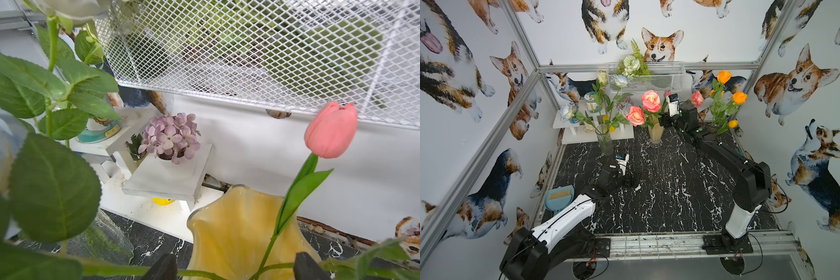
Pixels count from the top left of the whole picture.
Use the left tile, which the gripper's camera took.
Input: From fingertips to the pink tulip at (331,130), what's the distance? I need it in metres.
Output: about 0.105 metres
